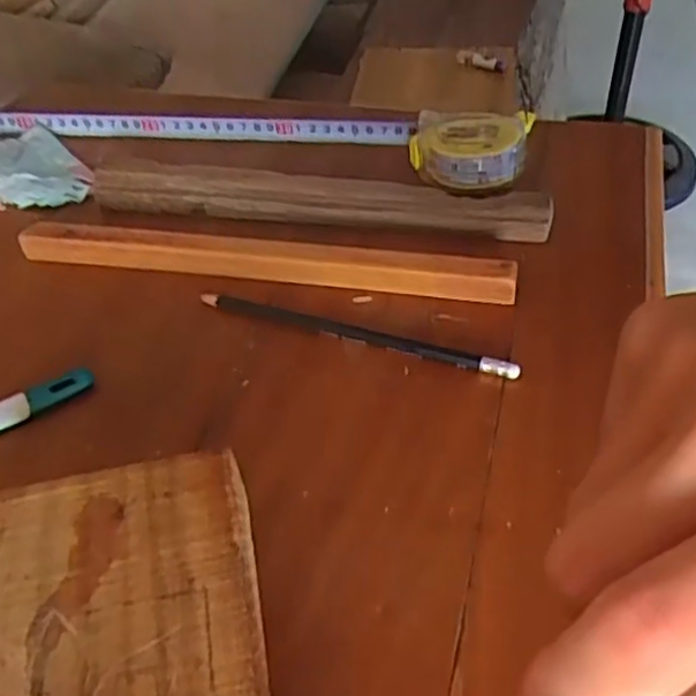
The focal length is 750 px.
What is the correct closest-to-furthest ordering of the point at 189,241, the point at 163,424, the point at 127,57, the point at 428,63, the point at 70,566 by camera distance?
the point at 70,566
the point at 163,424
the point at 189,241
the point at 127,57
the point at 428,63

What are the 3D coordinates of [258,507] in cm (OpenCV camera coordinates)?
(-3.8, 6.9, 32.6)

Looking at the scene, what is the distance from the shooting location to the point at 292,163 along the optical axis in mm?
537

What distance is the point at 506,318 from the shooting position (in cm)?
39.3

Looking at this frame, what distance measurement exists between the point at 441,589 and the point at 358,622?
3.4cm

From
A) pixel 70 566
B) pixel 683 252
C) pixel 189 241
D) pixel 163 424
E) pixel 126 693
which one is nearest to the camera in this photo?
pixel 126 693

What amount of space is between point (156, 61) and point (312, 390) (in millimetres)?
737

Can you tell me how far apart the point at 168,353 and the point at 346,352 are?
0.097 metres

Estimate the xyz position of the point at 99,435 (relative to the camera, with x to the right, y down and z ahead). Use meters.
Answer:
(-0.120, 0.042, 0.366)

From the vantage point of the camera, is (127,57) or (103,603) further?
(127,57)

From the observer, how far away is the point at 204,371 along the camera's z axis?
391 mm

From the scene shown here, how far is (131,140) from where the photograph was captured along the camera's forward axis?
1.831 ft

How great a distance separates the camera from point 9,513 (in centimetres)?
28.7

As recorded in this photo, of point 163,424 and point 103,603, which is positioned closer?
point 103,603

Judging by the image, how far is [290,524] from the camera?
12.48 inches

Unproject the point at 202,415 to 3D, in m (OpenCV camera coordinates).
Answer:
(-0.071, 0.033, 0.370)

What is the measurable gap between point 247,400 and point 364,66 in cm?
86.1

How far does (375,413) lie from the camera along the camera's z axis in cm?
35.6

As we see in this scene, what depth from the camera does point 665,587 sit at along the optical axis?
13.1cm

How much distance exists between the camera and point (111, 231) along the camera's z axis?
449 millimetres

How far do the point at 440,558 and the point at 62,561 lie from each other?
0.143 meters

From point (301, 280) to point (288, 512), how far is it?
148 mm

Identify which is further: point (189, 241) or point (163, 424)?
point (189, 241)
